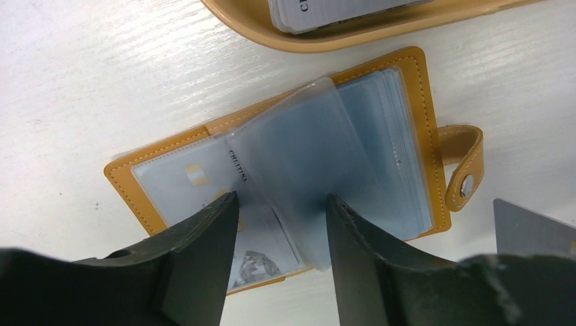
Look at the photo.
I'd like the distance from the camera to the surface at x=23, y=45. Use cm. Digits only.
Answer: 12.5
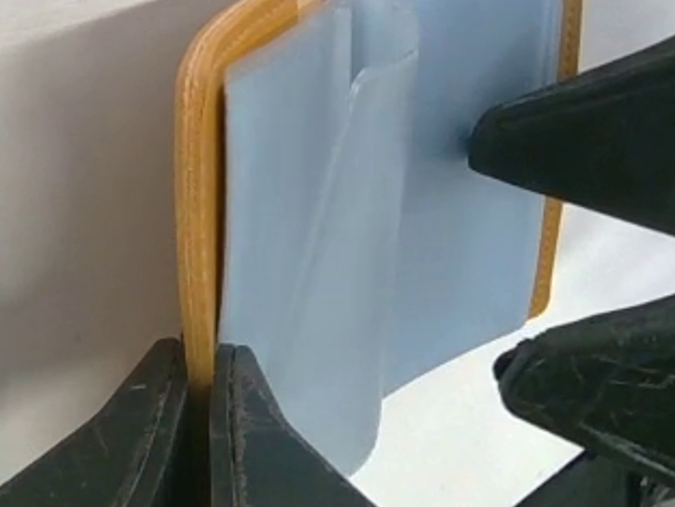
I'd like the distance from the camera to the surface at x=367, y=389. Use cm. Digits only.
Answer: 20.6
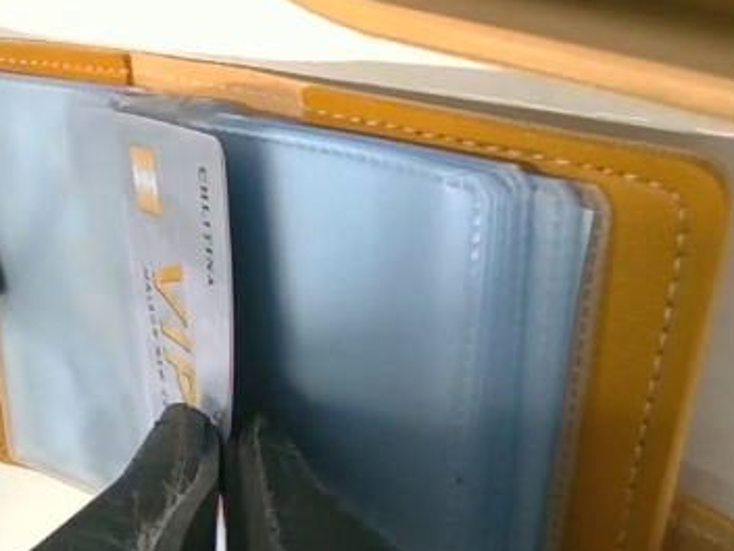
I'd like the distance from the camera to the surface at x=530, y=49. Use cm. Digits only.
Answer: 6.8
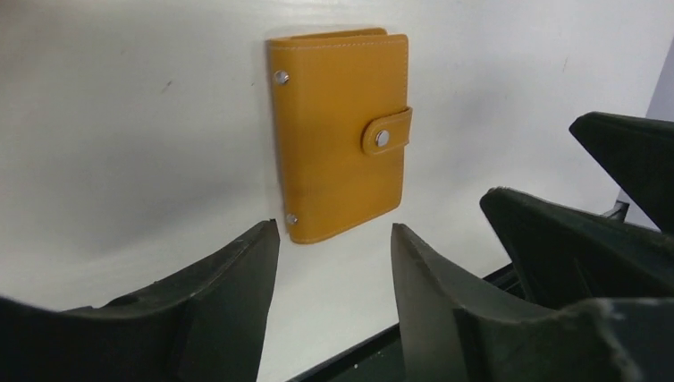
I'd like the distance from the camera to the surface at x=23, y=29. Use cm. Digits only.
Answer: 12.5
